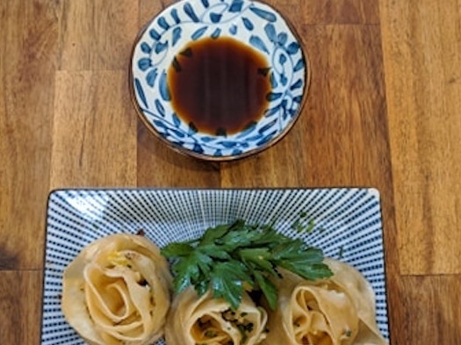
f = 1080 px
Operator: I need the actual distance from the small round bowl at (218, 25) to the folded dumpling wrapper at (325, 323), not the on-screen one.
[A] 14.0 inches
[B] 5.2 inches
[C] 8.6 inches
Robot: C
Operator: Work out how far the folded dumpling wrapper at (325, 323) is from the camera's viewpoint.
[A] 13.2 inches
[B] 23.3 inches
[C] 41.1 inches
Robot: B
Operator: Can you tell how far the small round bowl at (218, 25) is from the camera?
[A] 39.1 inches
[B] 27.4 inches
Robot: B
